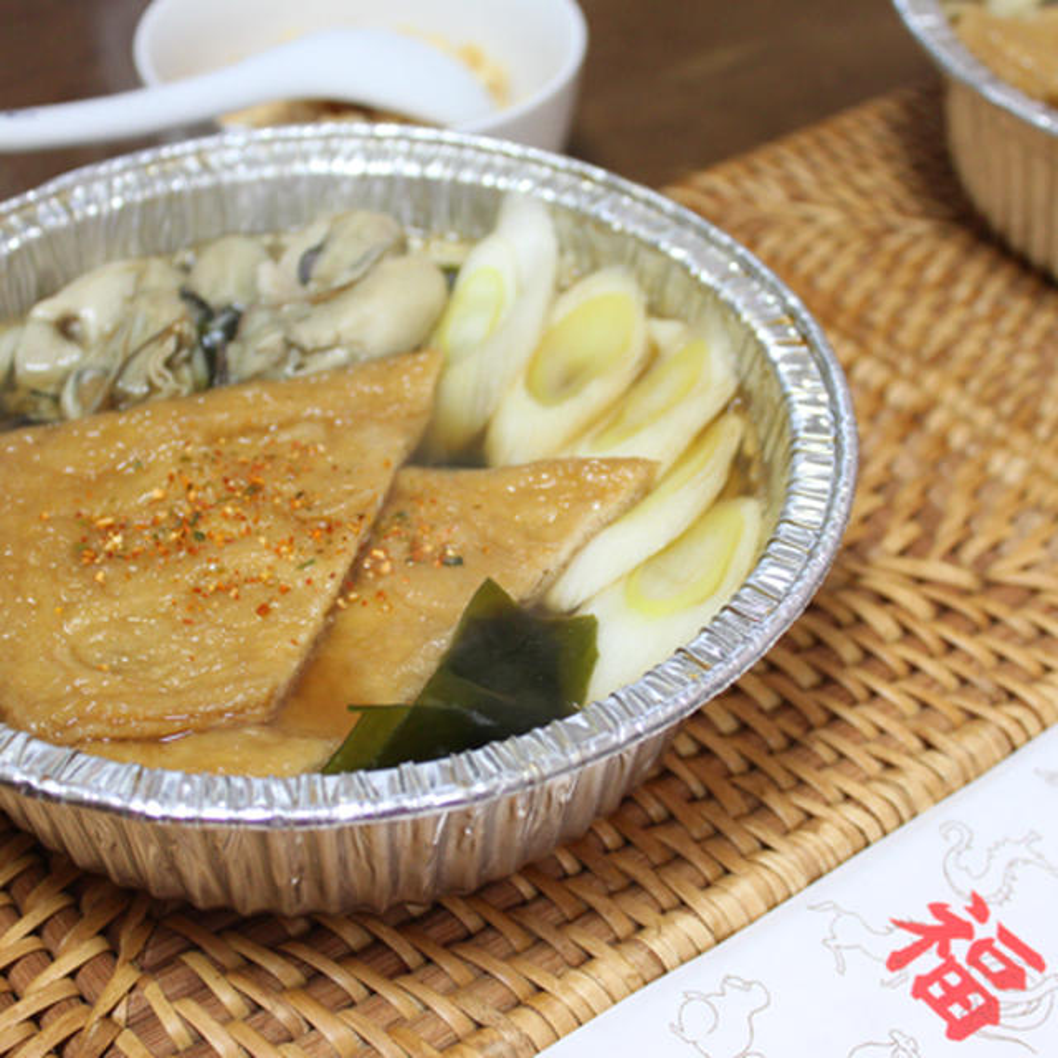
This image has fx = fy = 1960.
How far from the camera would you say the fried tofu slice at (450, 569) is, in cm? 34.8
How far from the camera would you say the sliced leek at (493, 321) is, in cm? 40.3
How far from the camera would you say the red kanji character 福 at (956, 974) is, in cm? 32.4
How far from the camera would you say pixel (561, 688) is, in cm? 33.2
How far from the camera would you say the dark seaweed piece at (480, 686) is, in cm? 32.6
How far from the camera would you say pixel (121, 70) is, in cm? 57.2
